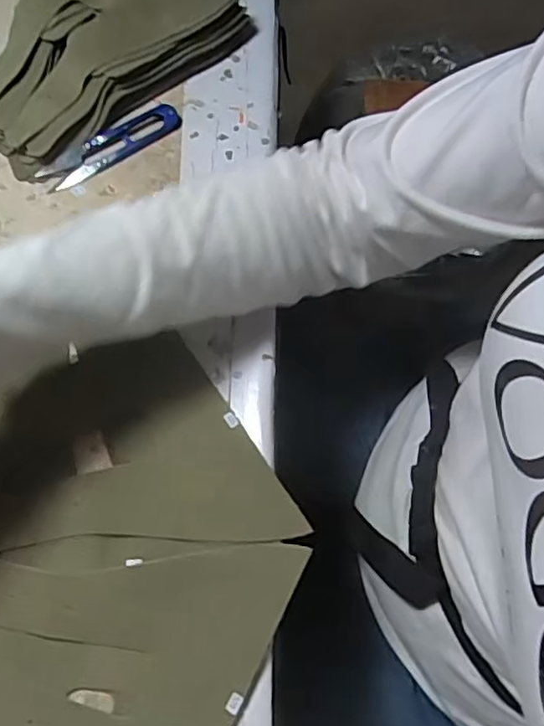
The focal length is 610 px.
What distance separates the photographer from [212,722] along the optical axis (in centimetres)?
29.6

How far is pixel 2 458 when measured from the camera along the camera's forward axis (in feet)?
1.119

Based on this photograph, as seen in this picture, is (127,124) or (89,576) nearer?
(89,576)

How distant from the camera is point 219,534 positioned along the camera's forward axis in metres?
0.323

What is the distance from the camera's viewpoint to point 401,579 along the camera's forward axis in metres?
0.393

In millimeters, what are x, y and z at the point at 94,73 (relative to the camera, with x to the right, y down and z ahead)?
(-122, -199, 398)

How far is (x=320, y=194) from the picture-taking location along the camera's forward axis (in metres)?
0.314

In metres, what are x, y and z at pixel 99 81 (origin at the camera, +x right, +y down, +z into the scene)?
(-0.119, -0.194, 0.400)

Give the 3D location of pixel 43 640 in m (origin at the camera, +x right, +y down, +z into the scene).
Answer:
(-0.112, 0.134, 0.307)

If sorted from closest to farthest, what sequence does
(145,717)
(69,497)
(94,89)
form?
(145,717), (69,497), (94,89)

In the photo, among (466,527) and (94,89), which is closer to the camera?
(466,527)

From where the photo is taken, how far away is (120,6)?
0.416 meters

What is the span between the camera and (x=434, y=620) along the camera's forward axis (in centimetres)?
38.6

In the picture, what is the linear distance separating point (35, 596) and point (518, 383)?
0.819 feet

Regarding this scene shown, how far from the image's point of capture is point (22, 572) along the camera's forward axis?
0.315 metres

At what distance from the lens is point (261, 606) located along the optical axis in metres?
0.313

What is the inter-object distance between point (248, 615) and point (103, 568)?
0.076 metres

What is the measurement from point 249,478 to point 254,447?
0.058 ft

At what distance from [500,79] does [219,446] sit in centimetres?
22.8

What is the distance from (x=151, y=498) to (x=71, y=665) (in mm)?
83

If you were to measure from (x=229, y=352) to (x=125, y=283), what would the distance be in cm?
11.1

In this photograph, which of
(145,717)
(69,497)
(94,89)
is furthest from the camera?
(94,89)

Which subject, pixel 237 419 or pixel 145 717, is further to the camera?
pixel 237 419
